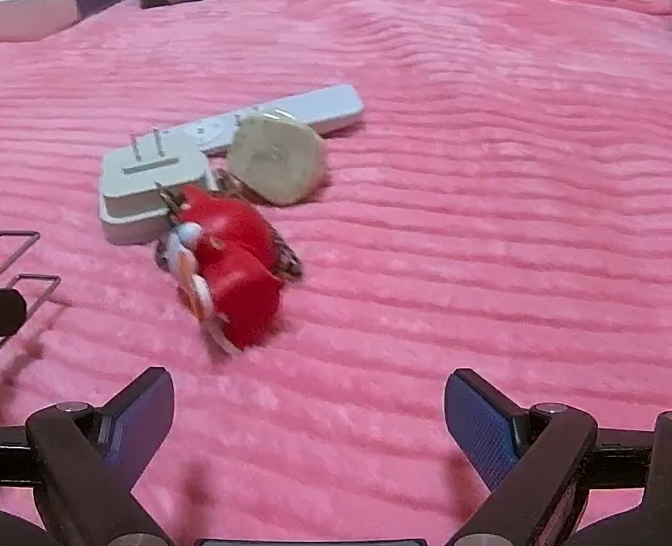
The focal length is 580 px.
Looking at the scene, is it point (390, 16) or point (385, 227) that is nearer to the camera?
point (385, 227)

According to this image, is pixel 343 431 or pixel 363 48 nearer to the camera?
pixel 343 431

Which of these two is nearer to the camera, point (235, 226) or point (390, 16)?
point (235, 226)

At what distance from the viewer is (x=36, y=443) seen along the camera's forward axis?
83 mm

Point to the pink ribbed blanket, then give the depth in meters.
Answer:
(469, 166), 0.319 meters

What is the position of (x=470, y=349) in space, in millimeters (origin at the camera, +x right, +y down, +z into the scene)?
(51, 29, 220)

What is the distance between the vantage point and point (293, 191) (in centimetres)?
30.3

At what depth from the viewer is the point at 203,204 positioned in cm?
24.2

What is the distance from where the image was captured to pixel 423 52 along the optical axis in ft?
1.44

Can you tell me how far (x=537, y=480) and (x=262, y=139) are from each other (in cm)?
25.7

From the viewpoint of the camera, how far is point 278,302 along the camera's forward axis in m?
0.22

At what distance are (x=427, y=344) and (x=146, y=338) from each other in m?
0.11

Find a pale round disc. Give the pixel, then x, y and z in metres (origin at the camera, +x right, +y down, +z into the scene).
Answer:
(276, 158), at (-0.031, -0.059, 0.304)

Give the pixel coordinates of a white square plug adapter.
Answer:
(150,186)

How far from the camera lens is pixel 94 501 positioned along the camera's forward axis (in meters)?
0.07

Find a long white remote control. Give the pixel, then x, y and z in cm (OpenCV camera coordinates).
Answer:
(327, 108), at (-0.5, -10.2, 35.9)

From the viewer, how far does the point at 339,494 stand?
17.6cm

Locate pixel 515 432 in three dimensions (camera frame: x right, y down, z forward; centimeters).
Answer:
(3.3, 2.9, 10.3)

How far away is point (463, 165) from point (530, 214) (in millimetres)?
55

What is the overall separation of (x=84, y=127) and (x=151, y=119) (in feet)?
0.18

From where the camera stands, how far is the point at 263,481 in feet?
0.59

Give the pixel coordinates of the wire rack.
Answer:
(12,276)
